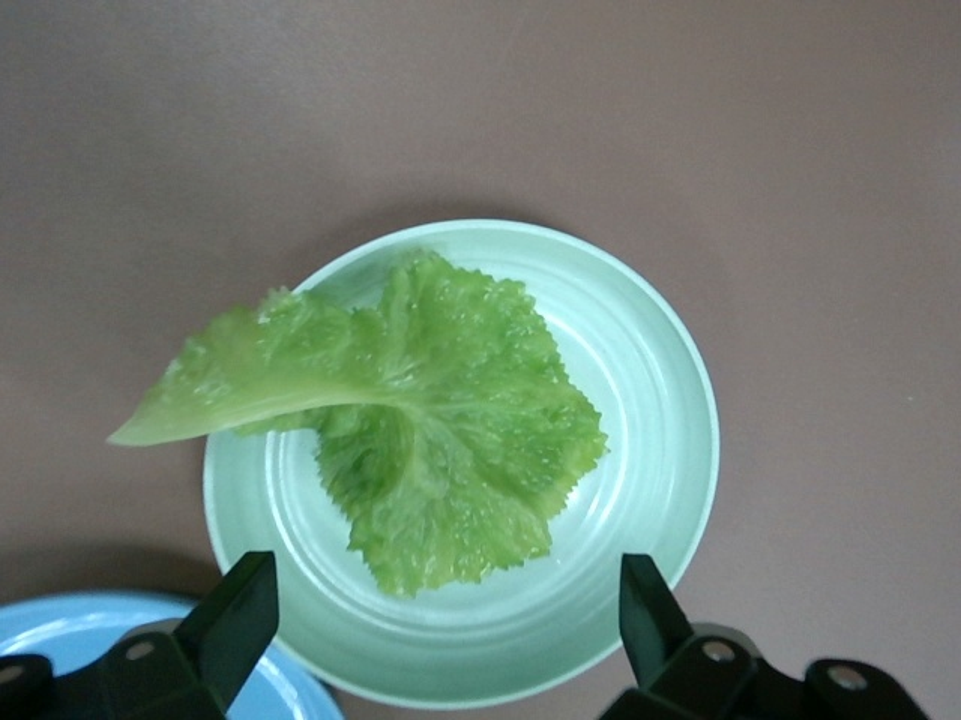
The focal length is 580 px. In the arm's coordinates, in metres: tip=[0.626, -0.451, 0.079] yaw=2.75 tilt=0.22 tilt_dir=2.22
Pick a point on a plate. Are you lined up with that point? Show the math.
Plate: pixel (659, 392)
Where the gripper would land: (428, 501)
Offset right in the image ≈ 0.097 m
Offset up in the image ≈ 0.034 m
Image right, in the arm's axes = (cos(yaw), sin(yaw)) = (cos(2.75), sin(2.75)) = (-0.924, 0.382)
Image up, in the arm's axes = (-sin(yaw), cos(yaw)) = (-0.382, -0.924)
Move = offset right × image right + offset up × image up = 0.097 × (-0.924, 0.382) + 0.034 × (-0.382, -0.924) = (-0.103, 0.006) m
Goal = tip + move = (0.626, -0.451) + (-0.103, 0.006) = (0.523, -0.445) m
Distance to move = √((-0.103)² + 0.006²) = 0.103 m
Lined up (within 0.02 m)? 0.103 ≥ 0.02, so no
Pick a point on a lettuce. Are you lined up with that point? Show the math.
Lettuce: pixel (436, 437)
Where the gripper would land: (428, 501)
Offset right in the image ≈ 0.004 m
Offset up in the image ≈ 0.024 m
Image right, in the arm's axes = (cos(yaw), sin(yaw)) = (cos(2.75), sin(2.75)) = (-0.924, 0.382)
Image up, in the arm's axes = (-sin(yaw), cos(yaw)) = (-0.382, -0.924)
Move = offset right × image right + offset up × image up = 0.004 × (-0.924, 0.382) + 0.024 × (-0.382, -0.924) = (-0.013, -0.021) m
Goal = tip + move = (0.626, -0.451) + (-0.013, -0.021) = (0.613, -0.472) m
Distance to move = √((-0.013)² + (-0.021)²) = 0.025 m
Lined up (within 0.02 m)? 0.025 ≥ 0.02, so no
